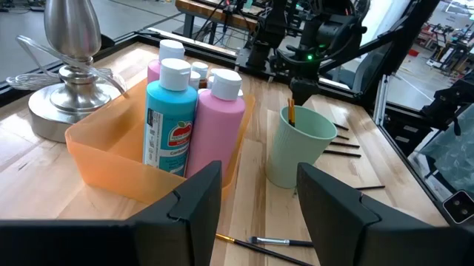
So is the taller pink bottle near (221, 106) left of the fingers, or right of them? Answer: left
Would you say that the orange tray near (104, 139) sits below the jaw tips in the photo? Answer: no
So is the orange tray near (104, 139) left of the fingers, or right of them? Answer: left
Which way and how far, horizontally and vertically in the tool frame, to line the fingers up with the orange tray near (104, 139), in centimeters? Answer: left: 19.2 and down: 6.0
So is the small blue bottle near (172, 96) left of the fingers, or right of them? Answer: left
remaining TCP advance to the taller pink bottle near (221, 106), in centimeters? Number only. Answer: 12.8
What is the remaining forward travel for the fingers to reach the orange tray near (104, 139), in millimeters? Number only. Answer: 205
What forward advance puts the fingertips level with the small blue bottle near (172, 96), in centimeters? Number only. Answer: 12.4
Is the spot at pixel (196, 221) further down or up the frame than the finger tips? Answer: down
